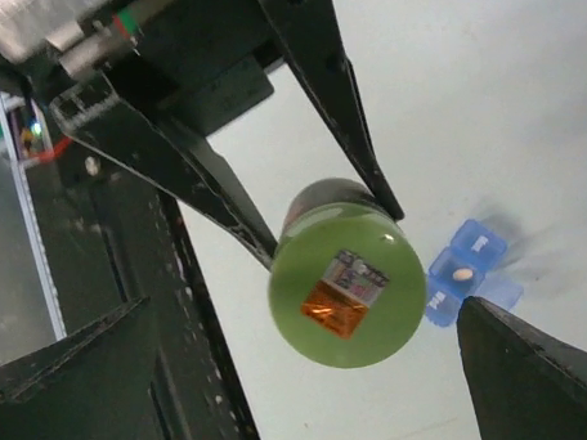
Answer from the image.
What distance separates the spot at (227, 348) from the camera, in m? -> About 0.473 meters from the camera.
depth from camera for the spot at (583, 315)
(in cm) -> Around 42.9 centimeters.
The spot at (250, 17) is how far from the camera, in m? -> 0.188 meters, roughly.
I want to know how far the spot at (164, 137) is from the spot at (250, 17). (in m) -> Estimated: 0.049 meters.
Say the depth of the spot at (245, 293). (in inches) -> Looks like 18.9 inches.
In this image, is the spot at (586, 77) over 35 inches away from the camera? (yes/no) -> No
